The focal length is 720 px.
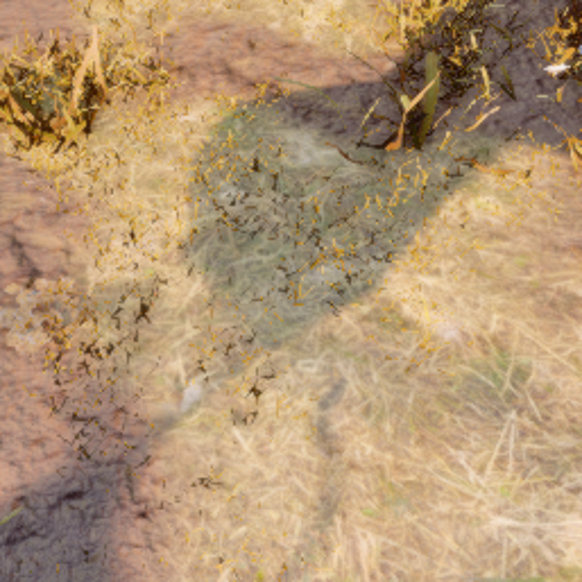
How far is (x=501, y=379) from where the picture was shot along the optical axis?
16.2 feet

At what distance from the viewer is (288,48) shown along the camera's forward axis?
7.40m

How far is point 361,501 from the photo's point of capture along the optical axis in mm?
4310

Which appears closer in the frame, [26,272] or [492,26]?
[26,272]

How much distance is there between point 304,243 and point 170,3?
4275 mm

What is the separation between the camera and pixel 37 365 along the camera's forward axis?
476 centimetres

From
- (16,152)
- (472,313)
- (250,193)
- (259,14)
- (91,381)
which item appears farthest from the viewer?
(259,14)

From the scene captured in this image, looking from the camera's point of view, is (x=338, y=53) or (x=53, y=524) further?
(x=338, y=53)

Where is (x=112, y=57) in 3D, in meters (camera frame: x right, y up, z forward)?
(-1.98, 2.59, 7.58)

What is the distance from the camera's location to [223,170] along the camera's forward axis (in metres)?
6.16

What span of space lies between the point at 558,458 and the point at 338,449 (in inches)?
48.0

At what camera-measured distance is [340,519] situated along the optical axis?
13.9ft

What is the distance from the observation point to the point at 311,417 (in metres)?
4.59

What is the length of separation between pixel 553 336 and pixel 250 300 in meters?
1.96

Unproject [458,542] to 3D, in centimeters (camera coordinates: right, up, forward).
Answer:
(83, -130, 424)

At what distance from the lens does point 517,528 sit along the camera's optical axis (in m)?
4.32

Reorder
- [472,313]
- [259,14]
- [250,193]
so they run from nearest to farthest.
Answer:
[472,313] < [250,193] < [259,14]

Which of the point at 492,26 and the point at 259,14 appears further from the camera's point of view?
the point at 259,14

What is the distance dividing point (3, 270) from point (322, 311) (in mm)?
2422

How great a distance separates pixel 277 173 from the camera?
582 centimetres

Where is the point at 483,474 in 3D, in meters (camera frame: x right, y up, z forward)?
(1.02, -1.00, 4.49)

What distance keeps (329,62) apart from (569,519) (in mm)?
4646

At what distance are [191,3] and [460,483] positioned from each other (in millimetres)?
6205
